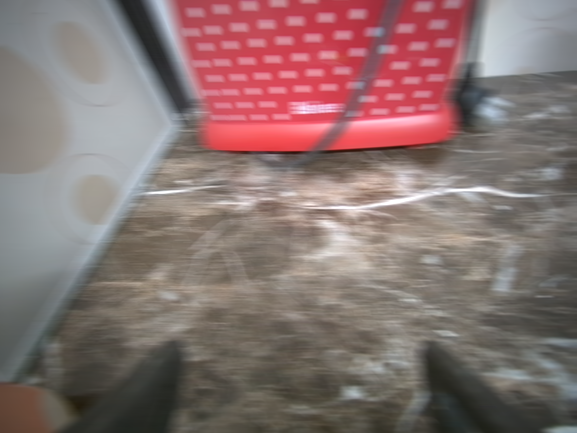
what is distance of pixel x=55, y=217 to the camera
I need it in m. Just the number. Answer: 0.260
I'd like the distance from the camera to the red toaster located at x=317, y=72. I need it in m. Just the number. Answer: 0.211
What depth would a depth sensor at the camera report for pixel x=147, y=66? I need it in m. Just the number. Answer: 0.381
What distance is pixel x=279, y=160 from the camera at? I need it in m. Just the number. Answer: 0.278
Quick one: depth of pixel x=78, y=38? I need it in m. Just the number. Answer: 0.289
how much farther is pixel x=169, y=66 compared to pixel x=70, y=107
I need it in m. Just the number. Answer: 0.105
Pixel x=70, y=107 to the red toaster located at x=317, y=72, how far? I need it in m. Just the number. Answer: 0.272
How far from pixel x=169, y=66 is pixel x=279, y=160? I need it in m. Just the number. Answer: 0.255
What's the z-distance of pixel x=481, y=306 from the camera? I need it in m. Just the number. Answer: 0.158
